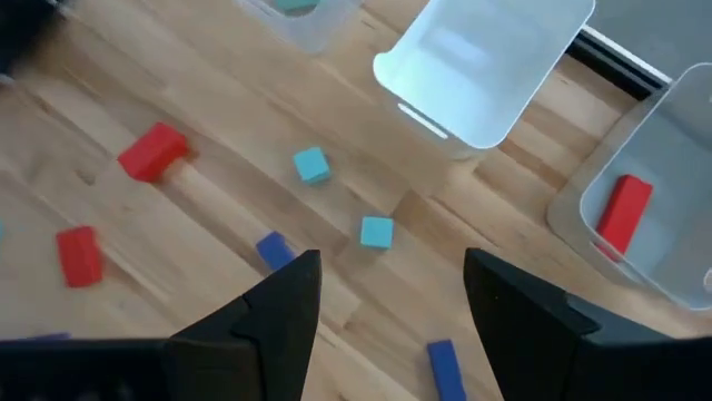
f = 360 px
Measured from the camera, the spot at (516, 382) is 77 millimeters away.
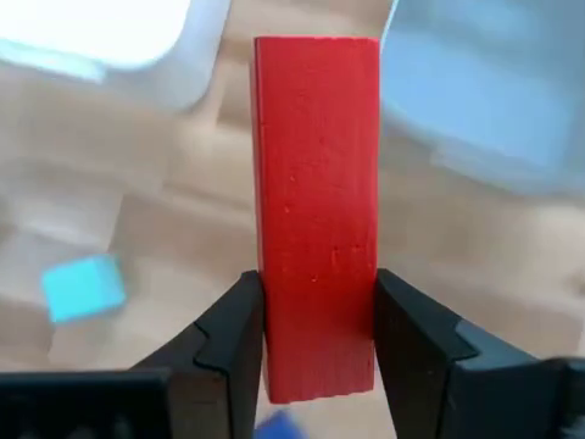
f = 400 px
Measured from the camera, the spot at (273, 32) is 252 millimeters away.
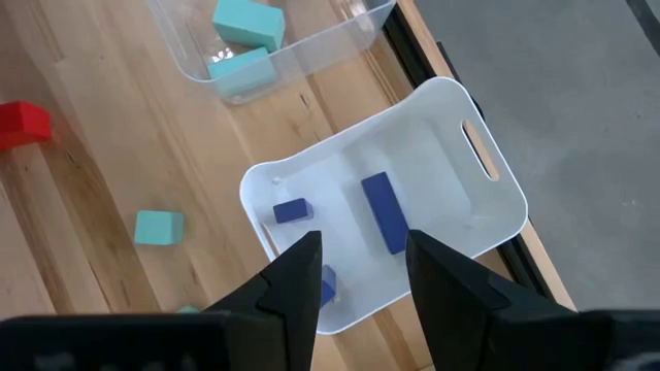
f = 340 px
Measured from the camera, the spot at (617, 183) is 1249 millimeters away.
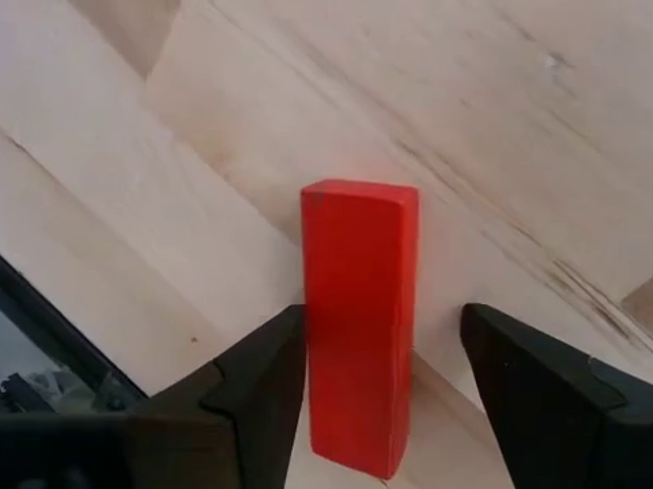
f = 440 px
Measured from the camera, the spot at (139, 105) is 109 millimeters away.
